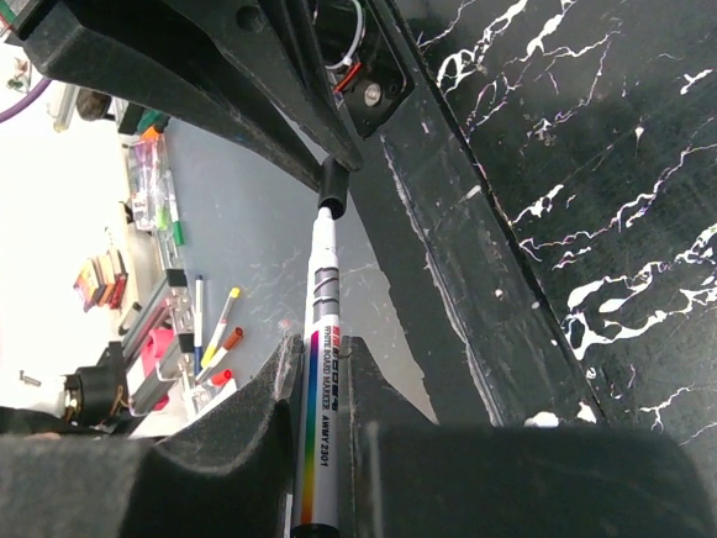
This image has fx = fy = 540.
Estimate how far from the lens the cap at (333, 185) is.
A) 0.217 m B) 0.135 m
A
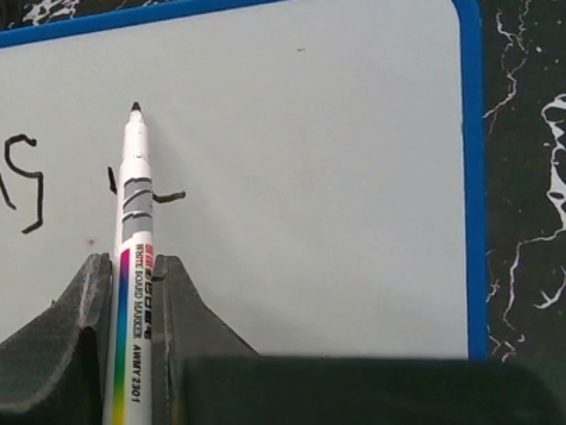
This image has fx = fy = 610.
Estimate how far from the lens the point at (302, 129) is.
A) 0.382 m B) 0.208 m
B
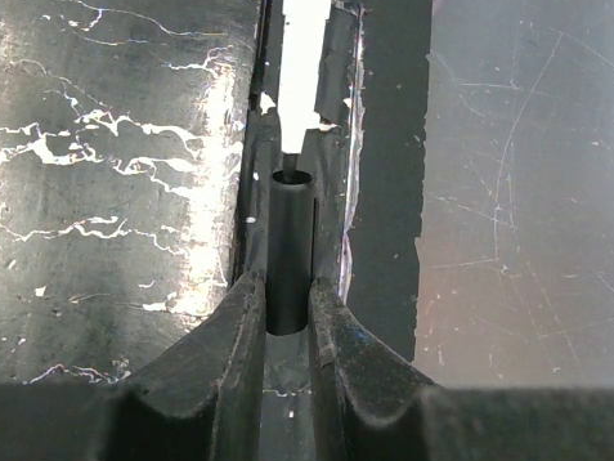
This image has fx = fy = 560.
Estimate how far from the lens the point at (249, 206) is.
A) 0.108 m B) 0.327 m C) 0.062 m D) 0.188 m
B
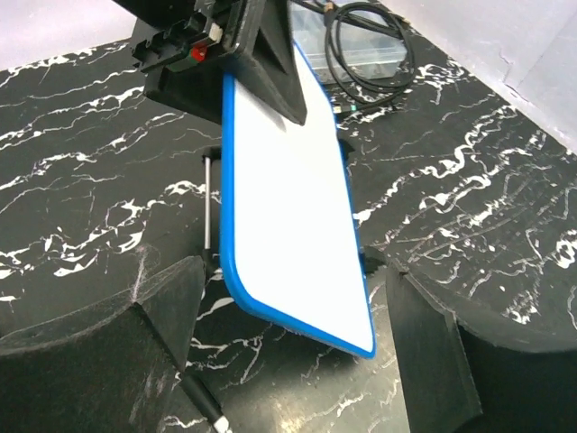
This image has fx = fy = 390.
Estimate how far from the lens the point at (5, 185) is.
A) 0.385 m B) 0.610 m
A
